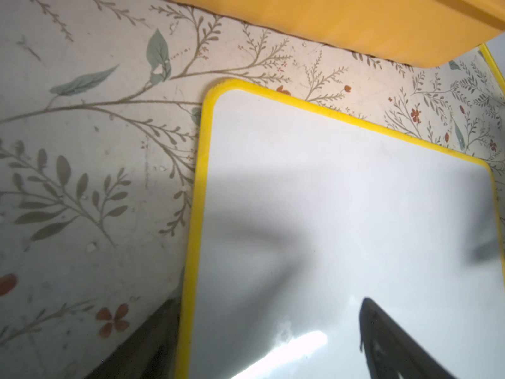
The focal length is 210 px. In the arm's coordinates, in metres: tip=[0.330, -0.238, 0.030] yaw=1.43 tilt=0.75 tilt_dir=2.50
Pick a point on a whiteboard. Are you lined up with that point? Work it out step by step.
Whiteboard: at (336, 214)
Spot straight below the gripper: (254, 298)
Gap right in the image: about 0.053 m
Gap up in the image: about 0.042 m
Image right, in the arm's axes = (cos(yaw), sin(yaw)) = (cos(1.43), sin(1.43)) = (0.140, 0.990)
Image up, in the arm's axes = (-sin(yaw), cos(yaw)) = (-0.990, 0.140)
Move = gap right * image right + gap up * image up = 0.053 * (0.140, 0.990) + 0.042 * (-0.990, 0.140) = (-0.034, 0.058) m
Goal = tip + move = (0.330, -0.238) + (-0.034, 0.058) = (0.296, -0.180) m
Distance to move = sqrt((-0.034)^2 + 0.058^2) = 0.067 m
Lined up (within 0.02 m)? 0.067 >= 0.02, so no
